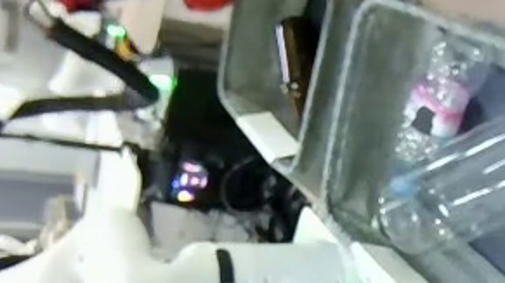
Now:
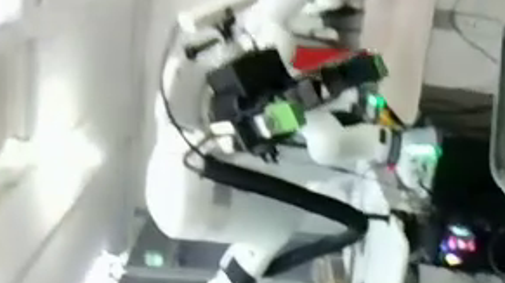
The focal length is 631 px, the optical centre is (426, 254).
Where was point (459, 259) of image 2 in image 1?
[191, 196]
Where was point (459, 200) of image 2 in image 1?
[192, 131]
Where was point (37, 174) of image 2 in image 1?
out of view
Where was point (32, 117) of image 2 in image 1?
out of view
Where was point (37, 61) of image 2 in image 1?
out of view
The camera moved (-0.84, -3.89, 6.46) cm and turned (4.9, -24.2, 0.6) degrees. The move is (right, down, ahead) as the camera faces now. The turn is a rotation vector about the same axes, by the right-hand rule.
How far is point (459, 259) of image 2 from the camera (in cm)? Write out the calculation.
In image 1: (191, 196)
Lens distortion: too large to triangulate
Depth by eye ≈ 230.8 cm
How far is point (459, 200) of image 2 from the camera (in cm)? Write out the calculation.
In image 1: (192, 131)
Lens distortion: too large to triangulate
Depth by eye ≈ 204.0 cm
